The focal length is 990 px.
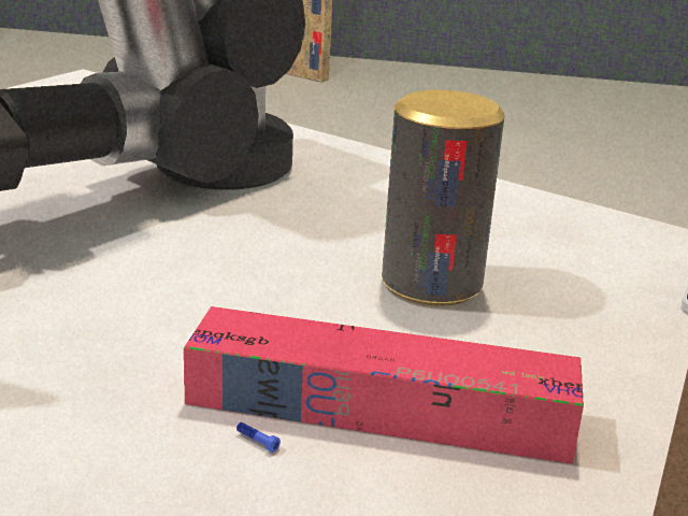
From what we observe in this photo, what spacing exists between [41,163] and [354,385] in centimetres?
30.0

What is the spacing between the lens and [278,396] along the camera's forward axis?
1.616ft

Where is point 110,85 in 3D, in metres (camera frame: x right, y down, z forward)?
(-0.163, -0.120, 0.686)

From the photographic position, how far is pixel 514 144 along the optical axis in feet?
9.33

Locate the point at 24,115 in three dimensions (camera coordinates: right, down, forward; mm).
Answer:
(-205, -91, 631)

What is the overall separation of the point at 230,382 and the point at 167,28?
0.30 meters

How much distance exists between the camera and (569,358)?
0.50m

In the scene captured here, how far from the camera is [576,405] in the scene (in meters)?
0.46

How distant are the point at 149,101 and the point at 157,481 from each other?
0.33 m

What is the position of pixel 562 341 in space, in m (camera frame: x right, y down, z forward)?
(0.130, 0.049, 0.586)

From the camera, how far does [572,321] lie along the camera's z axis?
60.8cm

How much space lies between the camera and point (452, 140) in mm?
566

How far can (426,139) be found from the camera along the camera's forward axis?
57.0cm

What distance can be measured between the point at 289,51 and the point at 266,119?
7.8cm

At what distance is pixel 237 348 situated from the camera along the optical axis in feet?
1.61

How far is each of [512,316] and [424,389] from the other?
152 mm

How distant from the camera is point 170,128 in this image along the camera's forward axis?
696 millimetres

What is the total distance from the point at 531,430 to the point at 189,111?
35.6 cm
